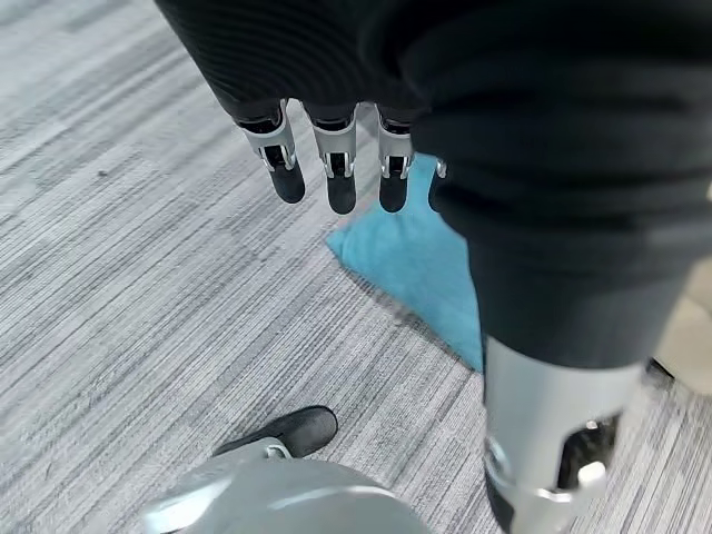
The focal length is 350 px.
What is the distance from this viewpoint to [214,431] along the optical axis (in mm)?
515

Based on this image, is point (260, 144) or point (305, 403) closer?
point (260, 144)

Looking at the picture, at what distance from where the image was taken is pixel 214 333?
54.6cm

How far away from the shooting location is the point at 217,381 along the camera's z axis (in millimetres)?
532

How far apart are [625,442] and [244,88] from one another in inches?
34.15

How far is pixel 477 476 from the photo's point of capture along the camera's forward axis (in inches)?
22.79

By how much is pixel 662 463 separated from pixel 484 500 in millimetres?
407

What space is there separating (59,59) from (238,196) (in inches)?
15.50

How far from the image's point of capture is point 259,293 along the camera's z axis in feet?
1.887

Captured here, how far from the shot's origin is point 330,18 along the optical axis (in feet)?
0.199

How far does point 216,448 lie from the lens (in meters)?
0.511

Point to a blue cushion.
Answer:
[417,261]

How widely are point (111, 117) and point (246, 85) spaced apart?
2.254 feet

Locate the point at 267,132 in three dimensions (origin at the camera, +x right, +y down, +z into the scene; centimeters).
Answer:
(-3.8, -6.1, 13.8)

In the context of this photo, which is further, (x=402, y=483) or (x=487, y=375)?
(x=402, y=483)

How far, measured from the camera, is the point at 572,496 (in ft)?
0.230

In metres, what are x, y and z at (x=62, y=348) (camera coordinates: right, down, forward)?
(-0.430, 0.088, 0.499)

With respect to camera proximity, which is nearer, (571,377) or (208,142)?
(571,377)
